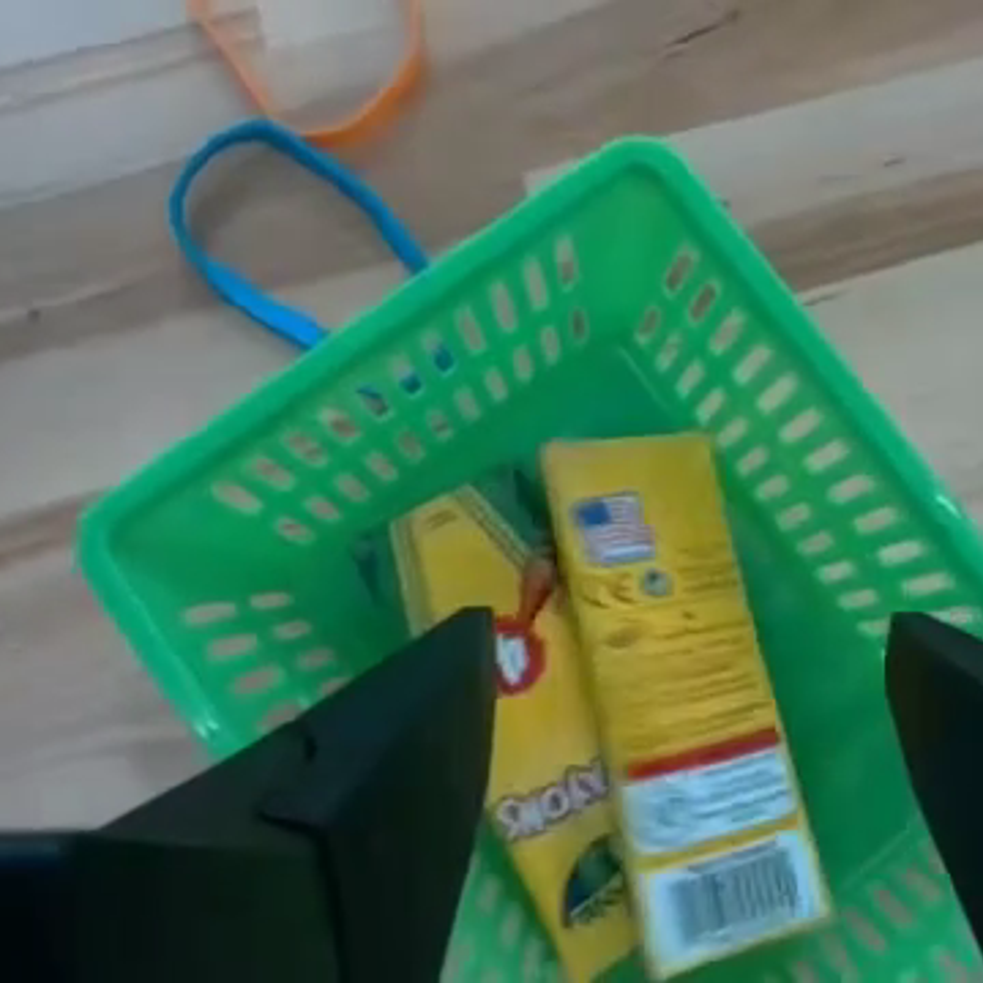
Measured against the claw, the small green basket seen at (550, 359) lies left.
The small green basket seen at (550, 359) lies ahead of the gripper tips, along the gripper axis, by 9 centimeters.
